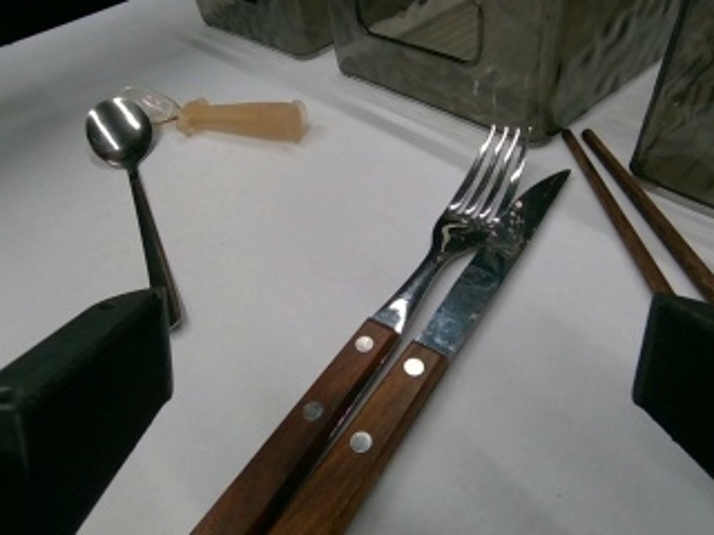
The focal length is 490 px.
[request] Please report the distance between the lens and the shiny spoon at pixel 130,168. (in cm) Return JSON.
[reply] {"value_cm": 26.5}
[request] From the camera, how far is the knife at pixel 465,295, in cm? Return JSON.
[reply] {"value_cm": 16.6}
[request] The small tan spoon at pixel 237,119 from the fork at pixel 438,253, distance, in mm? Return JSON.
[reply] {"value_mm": 147}
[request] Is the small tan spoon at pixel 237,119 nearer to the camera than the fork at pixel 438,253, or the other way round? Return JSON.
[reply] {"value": "fork"}
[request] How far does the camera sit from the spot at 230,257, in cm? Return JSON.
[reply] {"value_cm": 20.5}
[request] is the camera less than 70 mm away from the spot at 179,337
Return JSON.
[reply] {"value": false}
